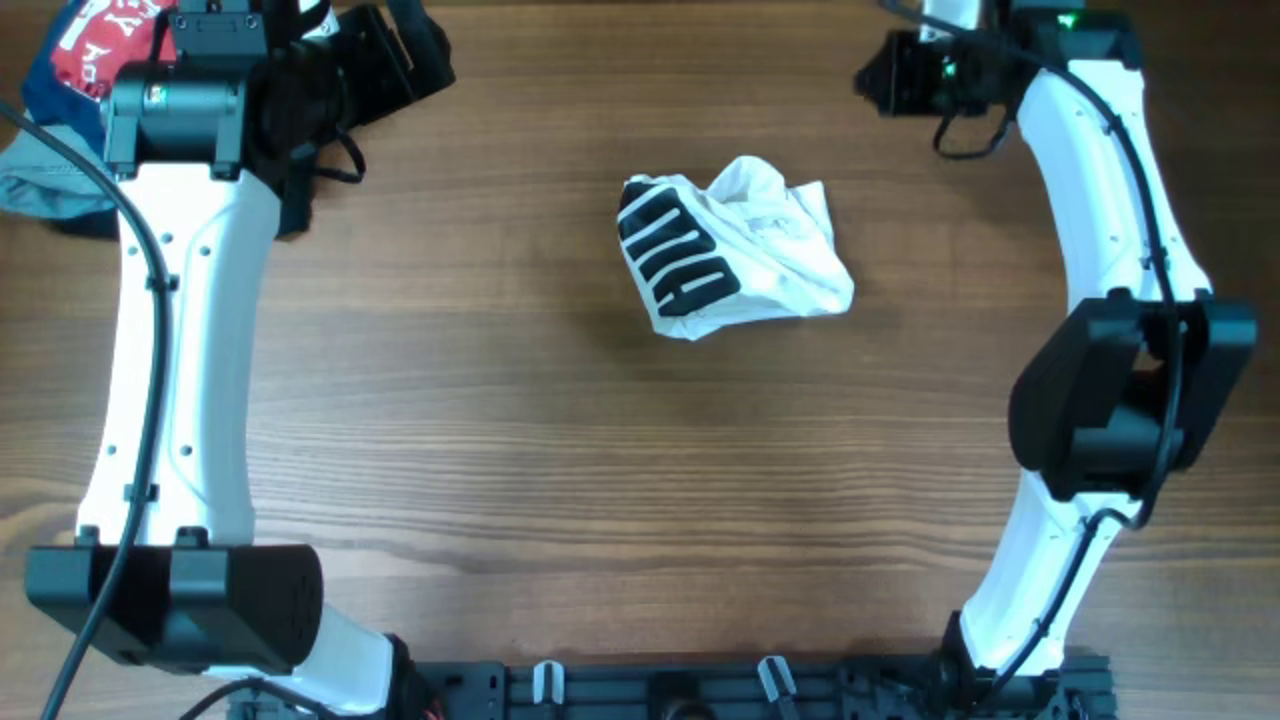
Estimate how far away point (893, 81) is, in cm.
73.9
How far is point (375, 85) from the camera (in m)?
0.602
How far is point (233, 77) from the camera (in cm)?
44.1
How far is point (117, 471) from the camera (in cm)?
40.6
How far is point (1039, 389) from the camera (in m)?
0.541
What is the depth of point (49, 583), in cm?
39.4
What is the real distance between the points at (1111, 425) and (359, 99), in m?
0.497
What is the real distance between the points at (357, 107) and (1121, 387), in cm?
48.9
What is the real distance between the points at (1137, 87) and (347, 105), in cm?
49.3
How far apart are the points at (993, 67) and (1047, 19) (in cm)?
4.3
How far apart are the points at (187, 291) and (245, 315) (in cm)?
3.5
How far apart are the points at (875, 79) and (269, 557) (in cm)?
66.6
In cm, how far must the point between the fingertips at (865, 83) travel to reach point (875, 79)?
1.0
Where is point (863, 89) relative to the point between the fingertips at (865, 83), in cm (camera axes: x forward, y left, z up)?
-1.4, 0.5, -1.0
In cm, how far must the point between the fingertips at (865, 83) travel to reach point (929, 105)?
10.5
